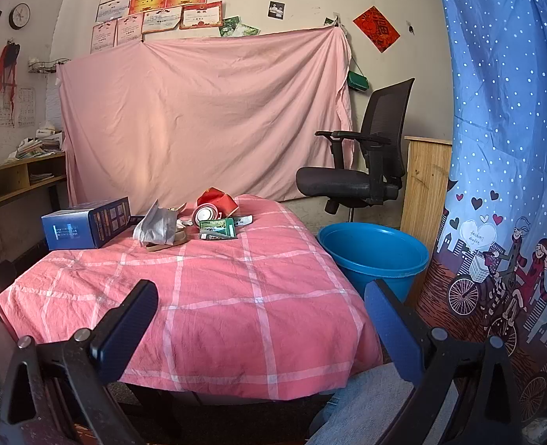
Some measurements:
Which is at a greater distance from the camera, the point at column 353, row 161 or the point at column 69, row 233? -> The point at column 353, row 161.
Estimate the camera's range to the point at column 209, row 95. -> Roughly 4.0 feet.
What's the distance to the point at column 149, row 175 from the camera position? -> Roughly 4.2 feet.
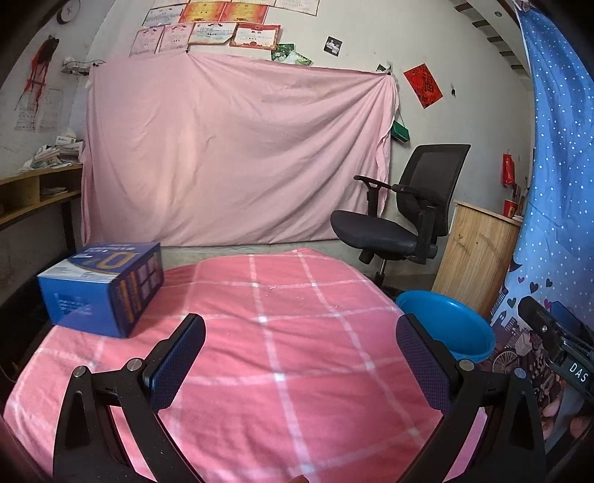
Which is at a greater distance from the camera, the point at column 335, row 122 or the point at column 169, row 415? -> The point at column 335, row 122.
Estimate the camera's range to the point at column 187, row 171. -> Roughly 3.4 feet.
What's the distance to the point at column 283, row 342 from the camera position? -> Roughly 0.8 feet.
